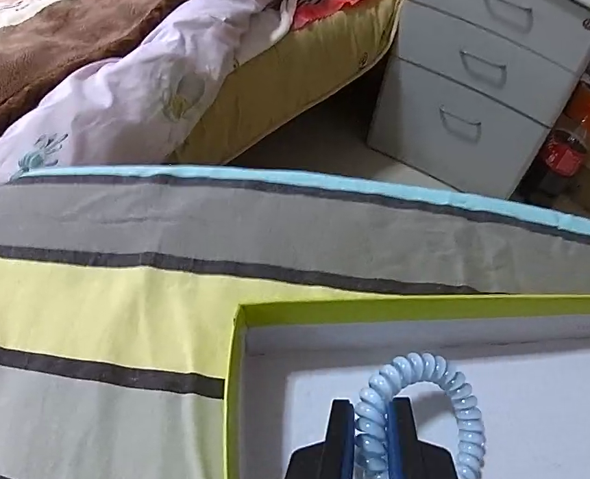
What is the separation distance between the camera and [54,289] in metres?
0.165

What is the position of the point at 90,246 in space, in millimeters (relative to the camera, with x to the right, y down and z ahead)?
(-96, 0, 181)

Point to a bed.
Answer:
(32,38)

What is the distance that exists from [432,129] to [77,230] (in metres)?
0.877

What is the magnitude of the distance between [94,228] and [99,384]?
7.8 centimetres

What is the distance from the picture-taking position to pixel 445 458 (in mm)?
81

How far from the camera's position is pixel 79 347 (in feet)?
0.487

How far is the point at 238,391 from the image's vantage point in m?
0.126

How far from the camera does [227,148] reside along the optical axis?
23.92 inches

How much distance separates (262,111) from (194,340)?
549 millimetres

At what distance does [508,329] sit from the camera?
14.8 cm

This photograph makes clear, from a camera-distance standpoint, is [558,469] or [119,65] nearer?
[558,469]

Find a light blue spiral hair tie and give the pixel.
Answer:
(447,401)

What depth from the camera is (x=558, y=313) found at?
0.475ft

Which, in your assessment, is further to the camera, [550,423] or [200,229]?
[200,229]

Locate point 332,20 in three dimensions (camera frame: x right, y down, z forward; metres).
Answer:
(0.050, -0.397, 0.688)

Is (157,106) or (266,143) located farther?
(266,143)

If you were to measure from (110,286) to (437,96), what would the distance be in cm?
85.7

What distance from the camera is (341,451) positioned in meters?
0.086

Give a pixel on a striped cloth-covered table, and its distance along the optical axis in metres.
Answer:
(101, 312), 0.159 metres
